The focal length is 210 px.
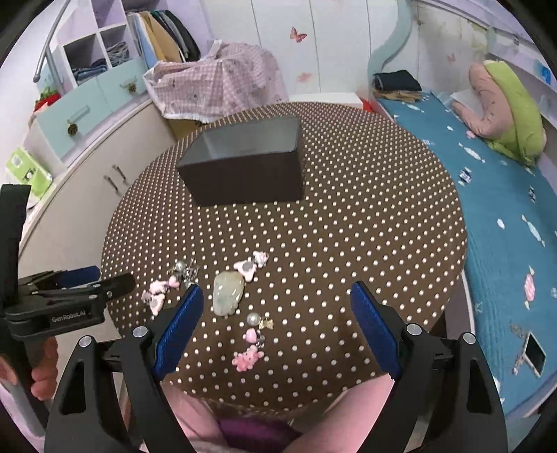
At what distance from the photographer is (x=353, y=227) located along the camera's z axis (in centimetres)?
20.8

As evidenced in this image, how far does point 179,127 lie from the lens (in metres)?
1.024

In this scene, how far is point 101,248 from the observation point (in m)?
0.668

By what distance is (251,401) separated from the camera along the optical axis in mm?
127

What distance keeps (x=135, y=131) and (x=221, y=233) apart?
960mm

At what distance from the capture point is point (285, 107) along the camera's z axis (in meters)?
0.443

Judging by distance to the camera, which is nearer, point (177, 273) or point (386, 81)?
point (177, 273)

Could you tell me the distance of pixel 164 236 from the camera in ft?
0.834

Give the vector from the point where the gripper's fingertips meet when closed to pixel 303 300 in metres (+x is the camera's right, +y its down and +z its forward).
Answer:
(0.023, 0.021, 0.044)

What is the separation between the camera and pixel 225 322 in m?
0.173

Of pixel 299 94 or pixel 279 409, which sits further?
pixel 299 94

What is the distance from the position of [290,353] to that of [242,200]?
0.178 metres

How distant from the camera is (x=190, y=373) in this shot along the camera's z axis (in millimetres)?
146

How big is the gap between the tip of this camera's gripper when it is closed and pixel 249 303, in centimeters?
6.2

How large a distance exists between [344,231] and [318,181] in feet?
0.268

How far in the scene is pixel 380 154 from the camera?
0.276m

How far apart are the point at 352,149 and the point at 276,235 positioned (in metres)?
0.188

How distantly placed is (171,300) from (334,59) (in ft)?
5.621

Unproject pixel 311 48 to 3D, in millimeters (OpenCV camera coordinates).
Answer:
(261, -1312, 1107)

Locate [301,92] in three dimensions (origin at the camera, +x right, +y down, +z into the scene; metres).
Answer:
(0.212, -1.083, 1.406)

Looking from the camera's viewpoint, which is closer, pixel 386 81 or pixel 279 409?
pixel 279 409

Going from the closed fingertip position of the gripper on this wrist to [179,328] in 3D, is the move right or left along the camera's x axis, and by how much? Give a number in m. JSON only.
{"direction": "left", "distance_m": 0.043}

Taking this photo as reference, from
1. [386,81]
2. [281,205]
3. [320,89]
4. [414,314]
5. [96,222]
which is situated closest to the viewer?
[414,314]

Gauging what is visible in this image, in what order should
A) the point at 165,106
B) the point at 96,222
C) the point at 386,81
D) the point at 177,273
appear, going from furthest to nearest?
the point at 386,81
the point at 165,106
the point at 96,222
the point at 177,273

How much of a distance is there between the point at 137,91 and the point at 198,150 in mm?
1099

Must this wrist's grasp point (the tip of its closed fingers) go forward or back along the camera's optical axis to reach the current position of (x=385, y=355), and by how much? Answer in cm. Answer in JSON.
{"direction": "back", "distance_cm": 6.3}

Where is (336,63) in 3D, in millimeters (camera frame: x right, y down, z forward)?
(449, -1232, 1167)
